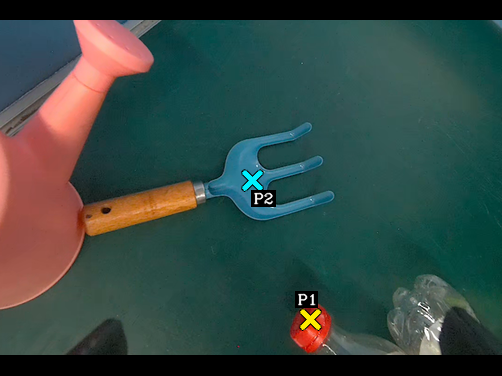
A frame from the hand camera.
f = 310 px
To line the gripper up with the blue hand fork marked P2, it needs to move 2 cm to the left.
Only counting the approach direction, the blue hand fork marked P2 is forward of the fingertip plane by 17 cm.
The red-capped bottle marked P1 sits 14 cm from the gripper's fingertips.
